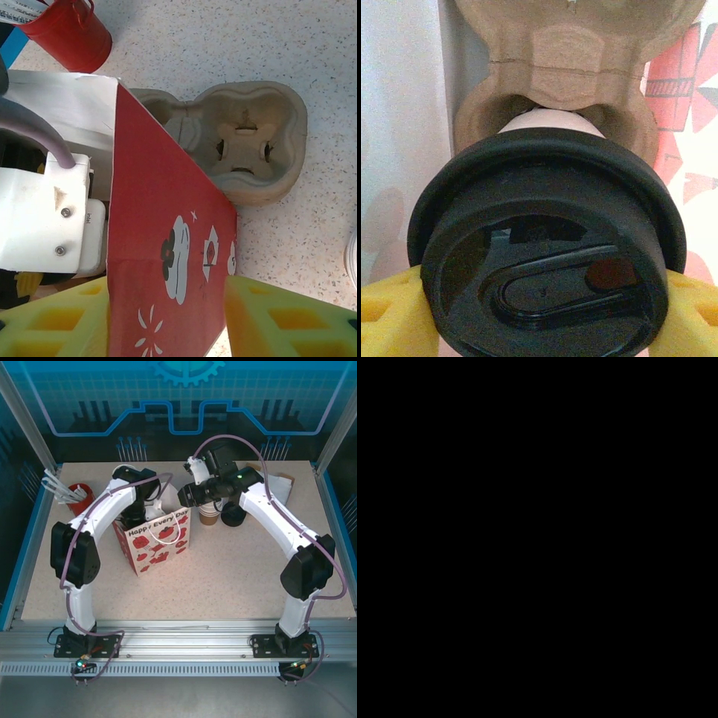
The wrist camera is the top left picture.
Operator: The pulp carrier seen at (x=250, y=142) right of the gripper? (yes/no)
Robot: yes
Operator: How far away along the pointing direction is the pulp carrier seen at (x=250, y=142) from the gripper fingertips, in m? Answer in a sentence.
Robot: In the gripper's forward direction, the gap from the tips to the pulp carrier seen at (x=250, y=142) measures 0.210 metres.
